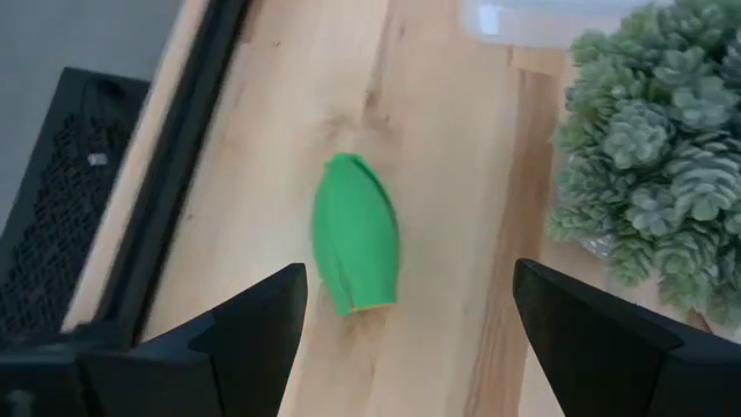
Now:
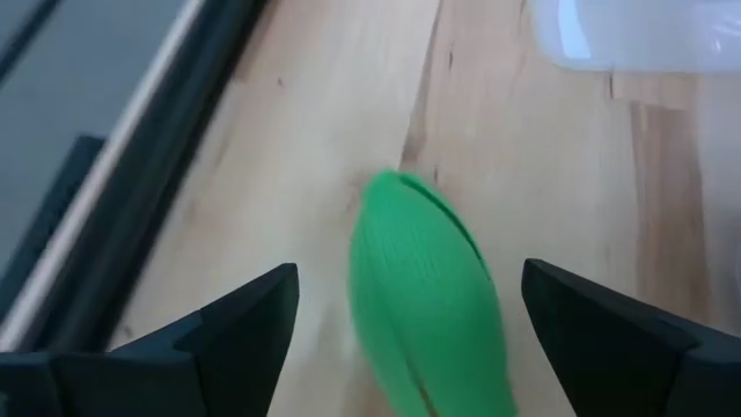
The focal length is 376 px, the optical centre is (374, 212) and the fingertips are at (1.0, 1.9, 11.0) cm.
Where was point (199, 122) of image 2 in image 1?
[220, 75]
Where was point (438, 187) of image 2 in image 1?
[387, 127]
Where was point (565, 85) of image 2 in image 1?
[480, 53]
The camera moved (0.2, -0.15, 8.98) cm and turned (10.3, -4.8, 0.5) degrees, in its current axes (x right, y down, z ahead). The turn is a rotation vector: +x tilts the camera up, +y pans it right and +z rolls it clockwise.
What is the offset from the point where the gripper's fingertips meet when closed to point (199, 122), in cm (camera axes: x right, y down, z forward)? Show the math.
Match in image 1: (220, 75)
Lens distortion: small
Corrected for the turn = (220, 75) rotated by (-10.3, 4.8, -0.5) degrees = (261, 152)
Parallax in x = 261 − 199 = 62 px
Pixels from centre = 261 − 374 = -113 px
Depth = (focal length × move right − pixels from centre × move ahead) ÷ parallax = (376 × 0.2 − (-113) × 8.98) ÷ 62 = (75.2 − (-1014.74)) ÷ 62 = 1089.94 ÷ 62 = 17.6 cm
Right of the camera = (x − centre x) × depth ÷ focal length = (199 − 374) × 17.6 ÷ 376 = -8.2 cm
Down from the camera = (y − centre y) × depth ÷ focal length = (122 − 212) × 17.6 ÷ 376 = -4.2 cm
From the fingertips = (right, down, depth) − fingertips = (-8.2, -4.2, 17.6) − (1.0, 1.9, 11.0) = (-9.2, -6.1, 6.6) cm
Is that point where the fingertips would close? no
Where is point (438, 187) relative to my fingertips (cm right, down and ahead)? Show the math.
Match in image 1: (387, 127)
Lens distortion: small
Corrected for the turn = (387, 127) rotated by (-10.3, 4.8, -0.5) degrees = (418, 195)
Parallax in x = 418 − 438 = -20 px
Pixels from centre = 418 − 374 = 44 px
Depth = (focal length × move right − pixels from centre × move ahead) ÷ parallax = (376 × 0.2 − 44 × 8.98) ÷ (-20) = (75.2 − 395.12) ÷ (-20) = -319.92 ÷ (-20) = 16.0 cm
Right of the camera = (x − centre x) × depth ÷ focal length = (438 − 374) × 16.0 ÷ 376 = 2.7 cm
Down from the camera = (y − centre y) × depth ÷ focal length = (187 − 212) × 16.0 ÷ 376 = -1.1 cm
From the fingertips = (right, down, depth) − fingertips = (2.7, -1.1, 16.0) − (1.0, 1.9, 11.0) = (1.7, -3.0, 5.0) cm
Is that point where the fingertips would close? no
